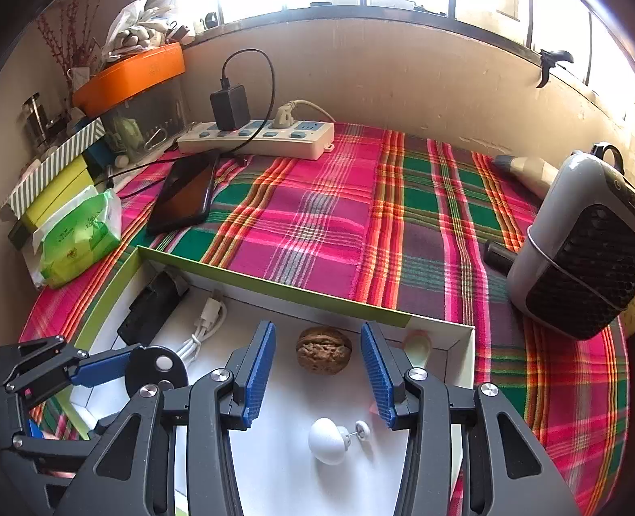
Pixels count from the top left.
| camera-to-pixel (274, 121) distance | 30.6 cm |
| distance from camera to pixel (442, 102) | 31.1 cm |
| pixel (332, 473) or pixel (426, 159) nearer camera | Pixel (332, 473) |
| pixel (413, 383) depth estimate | 7.2 cm |
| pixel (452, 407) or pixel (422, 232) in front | Pixel (452, 407) |
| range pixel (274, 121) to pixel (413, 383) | 34.3 cm |
